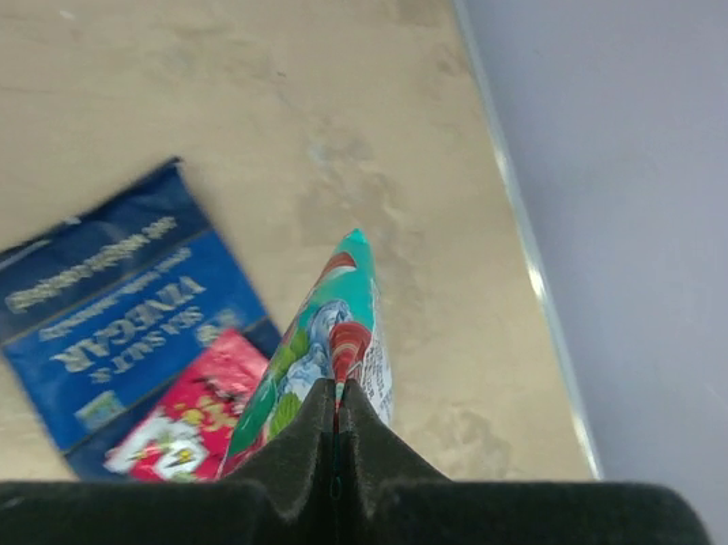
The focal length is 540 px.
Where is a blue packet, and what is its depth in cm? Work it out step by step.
Position in the image: (101, 306)
Edge pixels: (25, 389), (221, 241)
Span in pixels = √((221 − 25)² + (389 − 241)²) = 246 px
True span ≈ 13.7 cm
Depth = focal length × true span ÷ span in pixels = 540 × 13.7 ÷ 246 = 30.1 cm
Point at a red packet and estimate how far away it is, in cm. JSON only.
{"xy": [178, 442], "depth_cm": 30.7}
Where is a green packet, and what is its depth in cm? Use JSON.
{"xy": [334, 340], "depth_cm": 16.2}
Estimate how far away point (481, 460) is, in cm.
40.6
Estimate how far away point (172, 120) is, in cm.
33.9
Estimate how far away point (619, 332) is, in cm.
43.3
